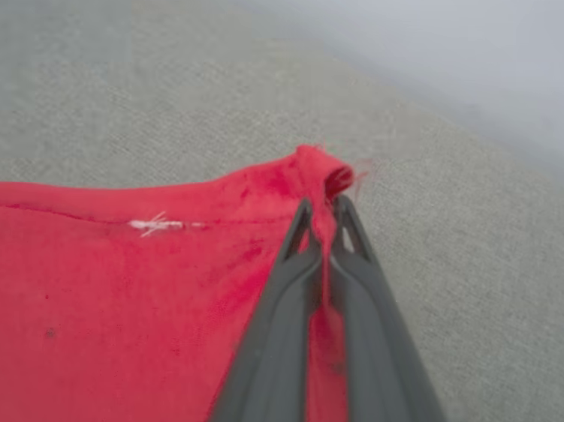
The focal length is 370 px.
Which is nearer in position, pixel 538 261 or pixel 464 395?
pixel 464 395

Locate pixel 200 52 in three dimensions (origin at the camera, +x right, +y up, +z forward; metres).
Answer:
(-0.068, 0.134, 0.308)

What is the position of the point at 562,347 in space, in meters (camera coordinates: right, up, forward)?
(0.172, -0.085, 0.211)

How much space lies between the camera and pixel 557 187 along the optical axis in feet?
0.894

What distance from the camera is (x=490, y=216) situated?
251mm

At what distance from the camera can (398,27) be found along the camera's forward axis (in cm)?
39.8

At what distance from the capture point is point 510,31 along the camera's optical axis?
1.079ft

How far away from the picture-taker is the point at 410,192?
255 millimetres

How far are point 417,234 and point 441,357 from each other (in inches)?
2.98

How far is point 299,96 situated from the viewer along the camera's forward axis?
29.3cm

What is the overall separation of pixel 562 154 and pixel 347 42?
0.977 feet

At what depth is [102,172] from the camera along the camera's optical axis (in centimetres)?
24.7

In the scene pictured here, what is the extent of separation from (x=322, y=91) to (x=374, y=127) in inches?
2.17

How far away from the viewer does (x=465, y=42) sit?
36.6cm

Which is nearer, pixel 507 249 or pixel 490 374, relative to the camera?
pixel 490 374

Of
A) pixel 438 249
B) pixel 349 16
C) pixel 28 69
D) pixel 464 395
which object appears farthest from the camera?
pixel 349 16

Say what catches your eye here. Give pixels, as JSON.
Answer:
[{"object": "garment", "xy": [69, 293]}]

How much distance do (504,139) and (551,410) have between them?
33.2 centimetres
